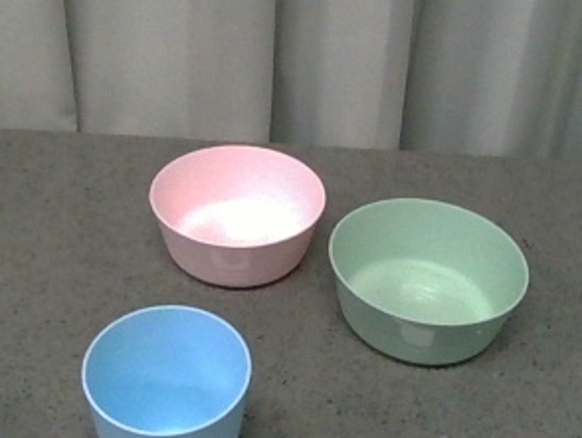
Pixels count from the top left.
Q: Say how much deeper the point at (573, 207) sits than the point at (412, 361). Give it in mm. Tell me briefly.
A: Around 154 mm deeper.
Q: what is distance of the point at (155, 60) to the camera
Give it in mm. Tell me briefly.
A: 651 mm or so.
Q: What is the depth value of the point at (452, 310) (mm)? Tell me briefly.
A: Roughly 527 mm.
